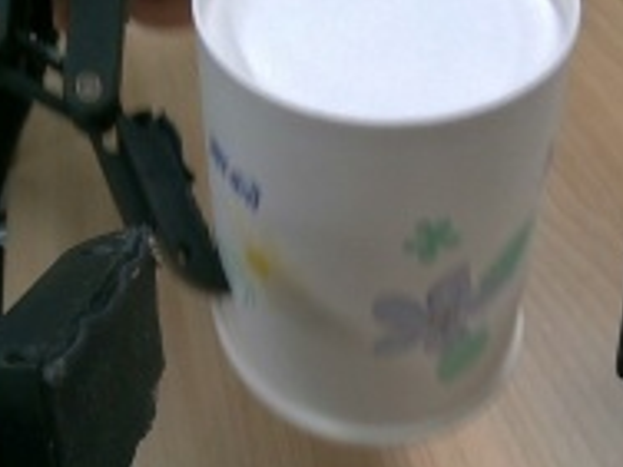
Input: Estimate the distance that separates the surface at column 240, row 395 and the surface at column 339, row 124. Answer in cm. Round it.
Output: It comes to 20 centimeters.
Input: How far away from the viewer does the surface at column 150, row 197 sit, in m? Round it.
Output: That's 0.14 meters.
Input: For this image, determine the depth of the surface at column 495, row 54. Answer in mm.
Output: Its depth is about 101 millimeters.
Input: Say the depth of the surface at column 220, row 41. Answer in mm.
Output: Around 102 millimeters.
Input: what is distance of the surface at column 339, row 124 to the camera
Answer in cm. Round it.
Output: It's roughly 9 centimeters from the lens.
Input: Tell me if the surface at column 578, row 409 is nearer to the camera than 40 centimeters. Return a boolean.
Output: True
